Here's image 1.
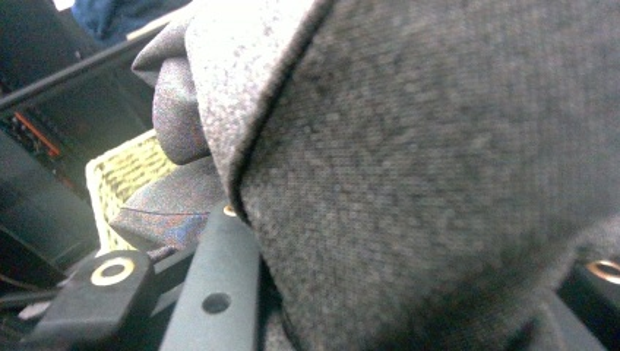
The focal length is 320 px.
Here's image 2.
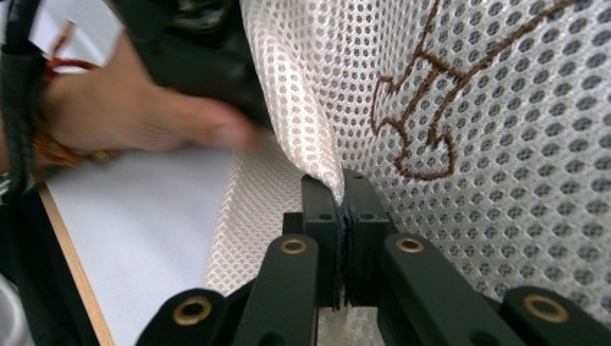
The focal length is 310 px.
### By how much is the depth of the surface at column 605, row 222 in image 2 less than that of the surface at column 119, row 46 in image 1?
0.628 m

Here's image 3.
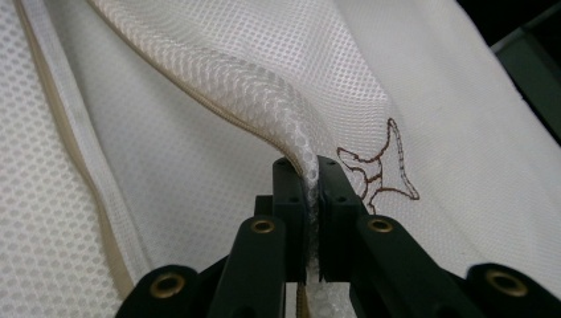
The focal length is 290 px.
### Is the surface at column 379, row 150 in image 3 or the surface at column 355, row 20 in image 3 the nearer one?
the surface at column 379, row 150 in image 3

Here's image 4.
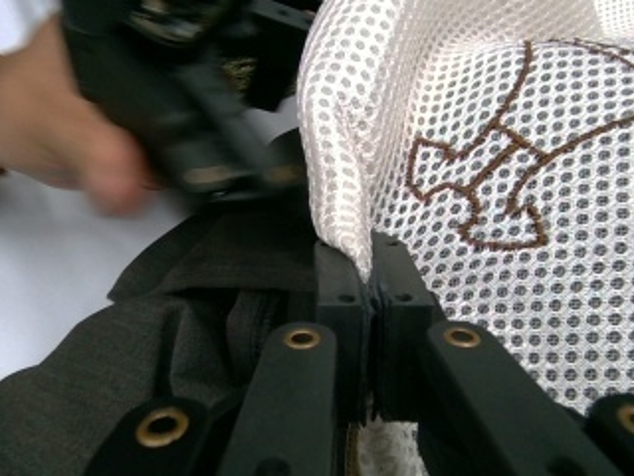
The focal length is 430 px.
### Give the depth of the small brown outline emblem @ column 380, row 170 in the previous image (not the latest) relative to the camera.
0.208 m

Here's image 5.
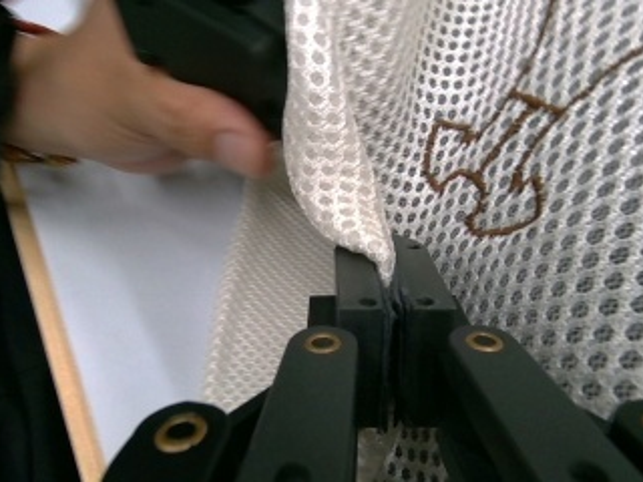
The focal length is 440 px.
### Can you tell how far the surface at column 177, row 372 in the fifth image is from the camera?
0.194 m

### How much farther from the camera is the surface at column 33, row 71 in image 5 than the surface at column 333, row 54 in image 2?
0.045 m

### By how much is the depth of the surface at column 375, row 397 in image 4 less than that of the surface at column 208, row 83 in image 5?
0.051 m

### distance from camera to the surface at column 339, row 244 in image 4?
0.094 m

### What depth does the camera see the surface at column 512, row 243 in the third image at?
0.242 m

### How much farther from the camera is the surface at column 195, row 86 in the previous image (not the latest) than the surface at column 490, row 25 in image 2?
0.027 m

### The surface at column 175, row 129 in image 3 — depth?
0.156 m

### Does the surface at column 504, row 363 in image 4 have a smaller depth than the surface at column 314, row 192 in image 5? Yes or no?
yes

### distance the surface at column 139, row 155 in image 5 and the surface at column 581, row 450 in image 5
0.172 m

